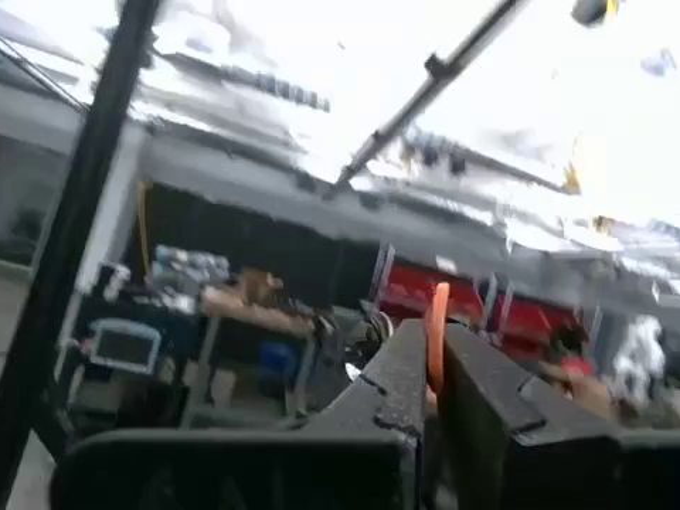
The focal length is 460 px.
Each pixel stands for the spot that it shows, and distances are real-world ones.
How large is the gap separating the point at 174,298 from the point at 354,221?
1.86 metres

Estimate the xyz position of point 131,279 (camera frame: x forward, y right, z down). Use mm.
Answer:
(2756, -1195, 144)

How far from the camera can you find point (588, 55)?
102.35 inches

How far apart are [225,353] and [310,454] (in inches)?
112.93

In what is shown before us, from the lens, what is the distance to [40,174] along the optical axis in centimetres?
395.2

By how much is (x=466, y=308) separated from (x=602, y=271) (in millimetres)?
1453

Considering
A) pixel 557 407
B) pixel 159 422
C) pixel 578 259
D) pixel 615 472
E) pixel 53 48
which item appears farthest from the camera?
pixel 578 259

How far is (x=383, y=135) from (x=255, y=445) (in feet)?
9.93

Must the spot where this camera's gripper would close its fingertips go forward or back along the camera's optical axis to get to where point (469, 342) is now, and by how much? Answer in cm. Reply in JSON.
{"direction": "back", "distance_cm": 2.1}

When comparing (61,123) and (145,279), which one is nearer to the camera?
(145,279)

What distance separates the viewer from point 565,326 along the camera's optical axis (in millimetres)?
3960

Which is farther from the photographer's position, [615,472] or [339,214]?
[339,214]

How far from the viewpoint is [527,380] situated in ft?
0.23

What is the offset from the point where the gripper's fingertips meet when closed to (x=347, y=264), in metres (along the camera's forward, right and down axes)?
(3.767, 0.057, 0.059)

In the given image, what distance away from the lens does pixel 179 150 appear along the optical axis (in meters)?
4.07

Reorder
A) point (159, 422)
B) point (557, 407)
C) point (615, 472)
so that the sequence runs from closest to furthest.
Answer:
point (615, 472), point (557, 407), point (159, 422)

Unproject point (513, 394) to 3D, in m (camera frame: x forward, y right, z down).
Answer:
(0.065, 0.026, 0.021)

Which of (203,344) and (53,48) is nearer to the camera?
(203,344)

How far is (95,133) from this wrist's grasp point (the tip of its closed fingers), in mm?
557

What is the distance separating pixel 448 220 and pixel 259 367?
90.42 inches

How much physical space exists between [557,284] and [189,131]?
3609 mm

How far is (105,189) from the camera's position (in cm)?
56.9

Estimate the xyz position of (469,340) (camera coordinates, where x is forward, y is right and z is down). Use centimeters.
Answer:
(8.7, 2.5, 1.7)

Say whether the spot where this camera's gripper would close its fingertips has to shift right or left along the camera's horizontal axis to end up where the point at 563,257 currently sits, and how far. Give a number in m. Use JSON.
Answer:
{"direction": "right", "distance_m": 2.131}

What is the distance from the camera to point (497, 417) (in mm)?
60

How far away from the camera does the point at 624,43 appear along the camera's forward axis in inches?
96.21

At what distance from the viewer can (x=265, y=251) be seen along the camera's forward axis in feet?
12.21
